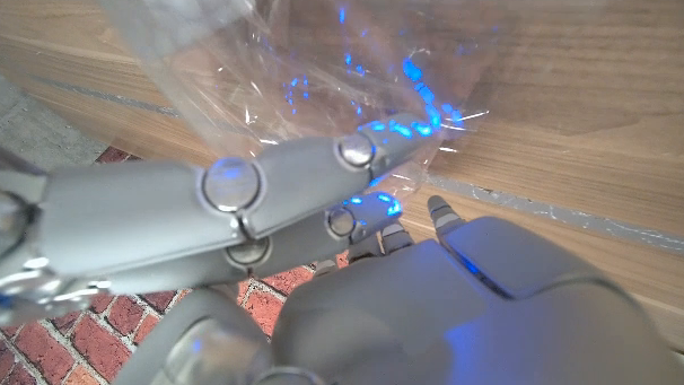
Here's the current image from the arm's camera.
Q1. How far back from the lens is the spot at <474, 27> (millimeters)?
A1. 125 mm

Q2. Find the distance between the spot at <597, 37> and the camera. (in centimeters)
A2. 11.2 cm

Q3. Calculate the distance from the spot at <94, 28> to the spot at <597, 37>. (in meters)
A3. 0.405 m

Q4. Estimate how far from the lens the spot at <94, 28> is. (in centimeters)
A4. 25.6 cm

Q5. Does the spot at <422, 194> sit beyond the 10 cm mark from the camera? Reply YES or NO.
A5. YES

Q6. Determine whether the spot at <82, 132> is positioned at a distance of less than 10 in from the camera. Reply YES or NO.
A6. NO

